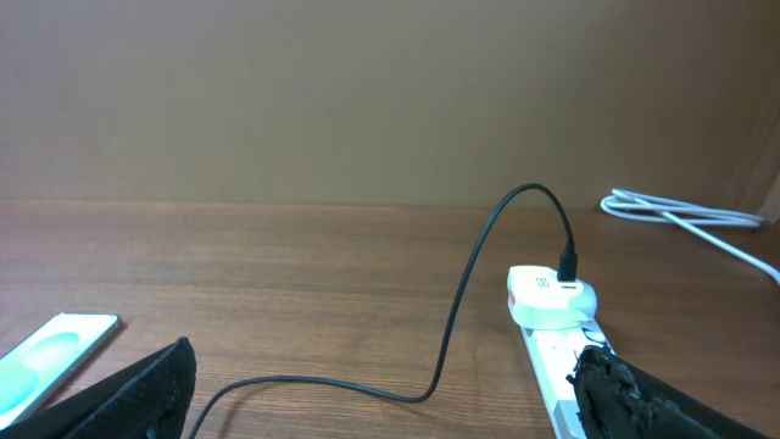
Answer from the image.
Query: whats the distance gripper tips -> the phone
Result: 15 inches
